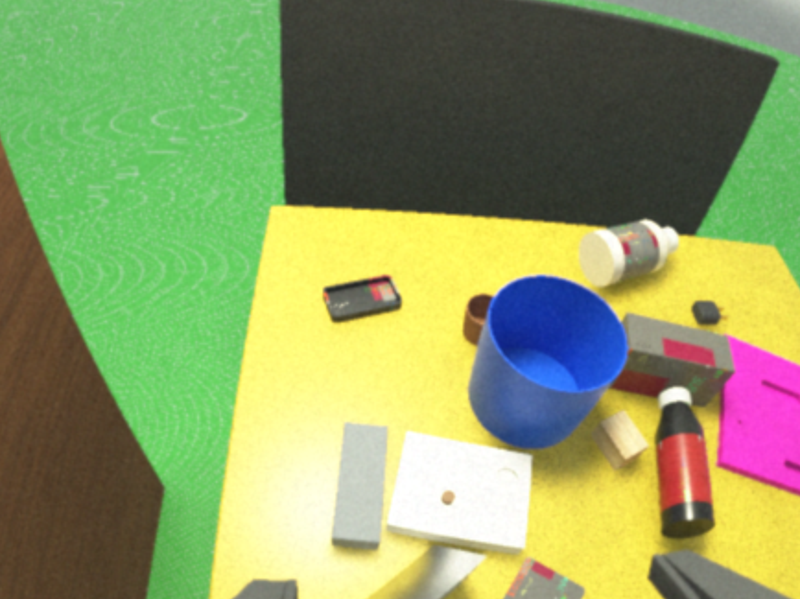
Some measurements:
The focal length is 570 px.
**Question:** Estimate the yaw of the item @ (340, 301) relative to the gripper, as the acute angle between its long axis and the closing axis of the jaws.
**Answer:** 18 degrees

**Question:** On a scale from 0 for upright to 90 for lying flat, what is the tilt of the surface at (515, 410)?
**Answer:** 2 degrees

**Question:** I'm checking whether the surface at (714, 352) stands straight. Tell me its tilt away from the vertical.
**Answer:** 90 degrees

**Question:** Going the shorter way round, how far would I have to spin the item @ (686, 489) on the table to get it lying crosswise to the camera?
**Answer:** 81 degrees

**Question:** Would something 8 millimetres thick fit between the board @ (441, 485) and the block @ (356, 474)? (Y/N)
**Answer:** N

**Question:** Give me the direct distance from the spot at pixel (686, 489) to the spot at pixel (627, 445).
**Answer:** 64 millimetres

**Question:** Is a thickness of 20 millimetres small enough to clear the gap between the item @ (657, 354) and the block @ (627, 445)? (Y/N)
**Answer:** Y

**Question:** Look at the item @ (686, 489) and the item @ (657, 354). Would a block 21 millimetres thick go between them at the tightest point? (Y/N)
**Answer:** N

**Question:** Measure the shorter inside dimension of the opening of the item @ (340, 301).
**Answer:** 34 millimetres

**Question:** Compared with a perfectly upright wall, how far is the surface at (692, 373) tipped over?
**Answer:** 1 degree

